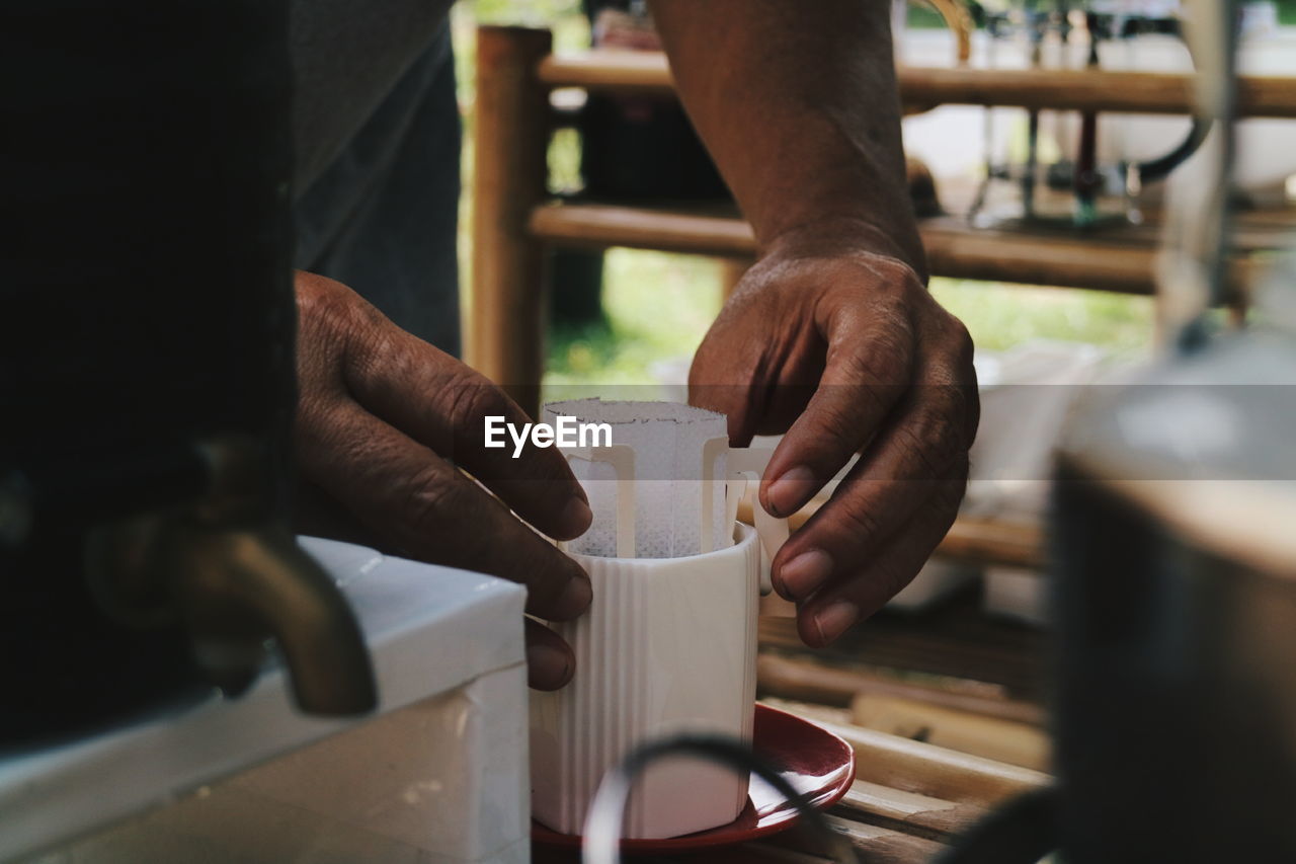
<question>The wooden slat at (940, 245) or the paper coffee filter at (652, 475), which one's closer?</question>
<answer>It looks like the paper coffee filter is nearer.</answer>
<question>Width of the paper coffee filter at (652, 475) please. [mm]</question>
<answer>Probably around 66 millimetres.</answer>
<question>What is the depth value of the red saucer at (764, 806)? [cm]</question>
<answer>Looks like 77.8 centimetres.</answer>
